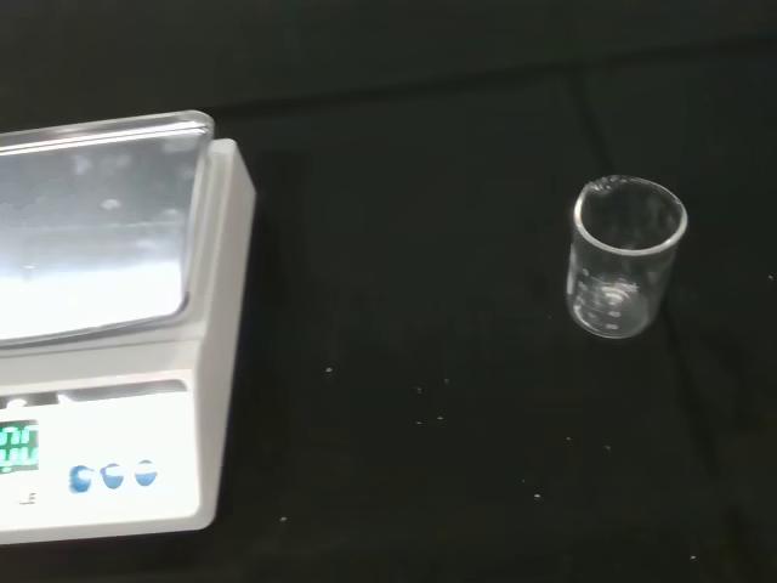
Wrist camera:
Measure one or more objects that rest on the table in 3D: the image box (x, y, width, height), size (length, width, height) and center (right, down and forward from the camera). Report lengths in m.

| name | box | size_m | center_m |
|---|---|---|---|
| clear glass beaker | [566, 176, 121, 163] | [0.056, 0.052, 0.073] | [0.125, -0.017, 0.401] |

